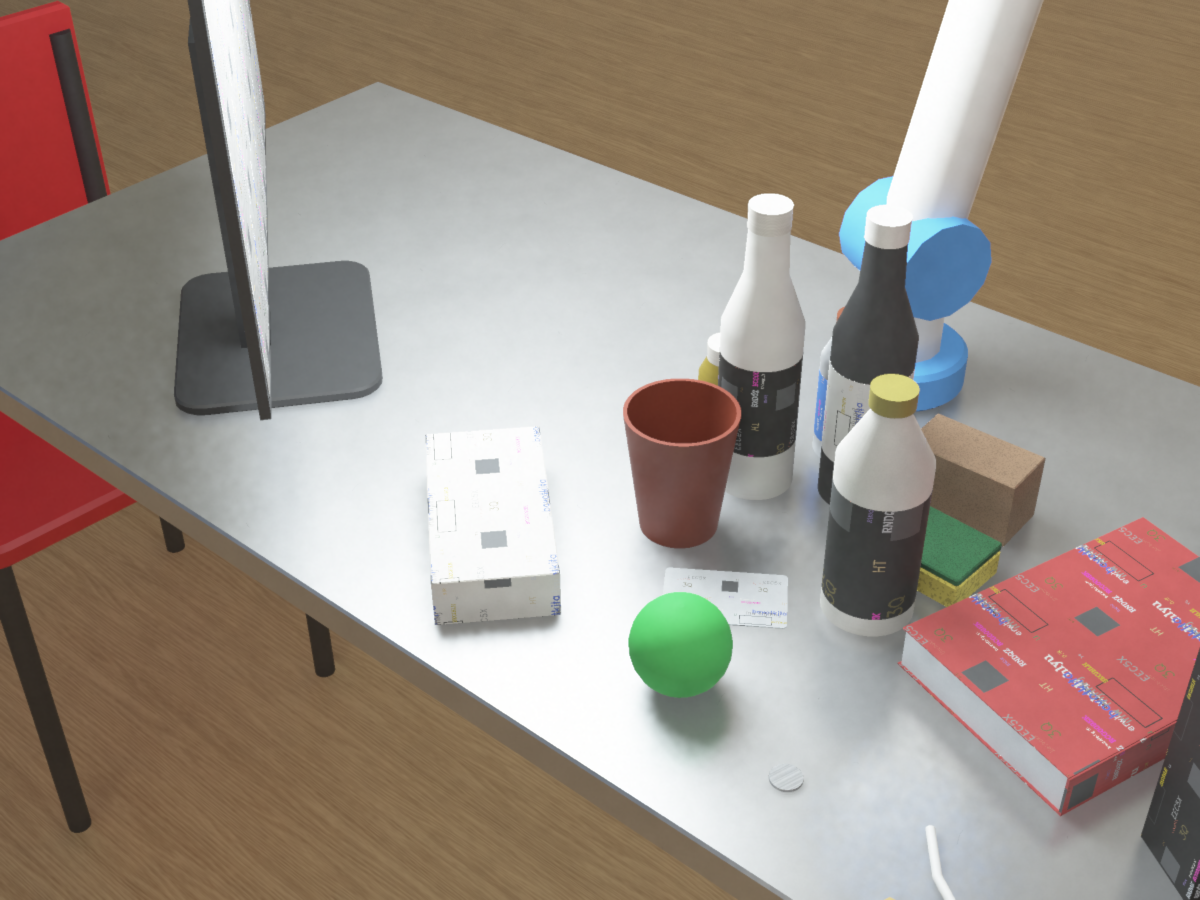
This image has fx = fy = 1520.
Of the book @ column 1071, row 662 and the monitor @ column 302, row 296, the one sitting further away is the monitor.
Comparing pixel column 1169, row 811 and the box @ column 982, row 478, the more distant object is the box @ column 982, row 478.
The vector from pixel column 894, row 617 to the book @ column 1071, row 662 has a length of 11.8cm.
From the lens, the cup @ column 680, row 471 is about 104.1cm away.
